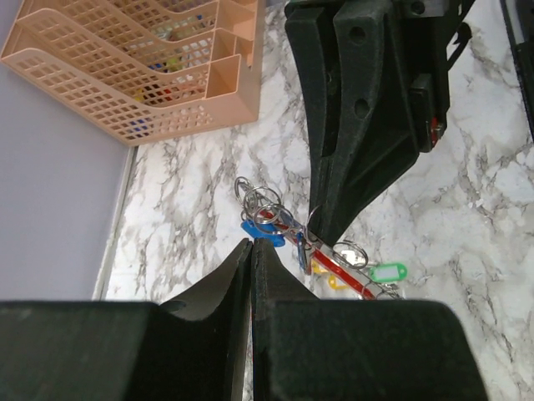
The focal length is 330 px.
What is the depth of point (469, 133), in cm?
46.7
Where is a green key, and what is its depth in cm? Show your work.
Location: (392, 271)
Endpoints: (370, 273), (406, 273)
Size in the image = 406 - 370 = 36 px
Physical size ≈ 4.8 cm
Depth = focal length · physical size / size in the image = 330 · 4.8 / 36 = 44.0 cm
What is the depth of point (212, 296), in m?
0.081
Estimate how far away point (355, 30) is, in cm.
14.1
